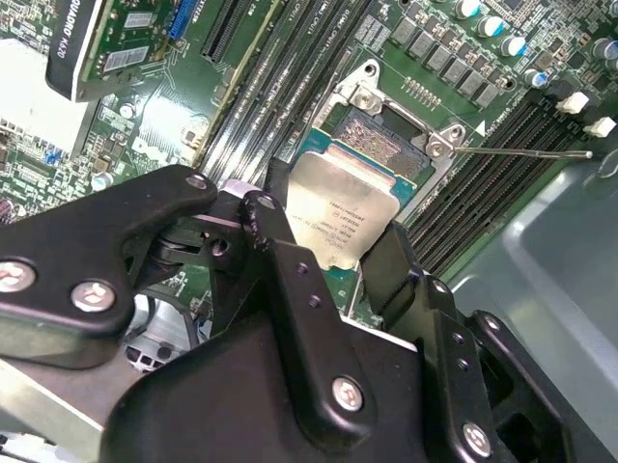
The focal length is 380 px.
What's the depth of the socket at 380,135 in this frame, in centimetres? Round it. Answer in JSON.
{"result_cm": 20}
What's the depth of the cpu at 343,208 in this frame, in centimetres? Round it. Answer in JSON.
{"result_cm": 14}
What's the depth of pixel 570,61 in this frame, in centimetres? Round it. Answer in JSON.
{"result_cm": 18}
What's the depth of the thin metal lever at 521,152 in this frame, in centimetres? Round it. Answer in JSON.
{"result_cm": 20}
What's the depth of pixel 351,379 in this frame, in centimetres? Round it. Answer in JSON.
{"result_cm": 6}
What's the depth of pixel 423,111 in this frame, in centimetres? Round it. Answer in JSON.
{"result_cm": 20}
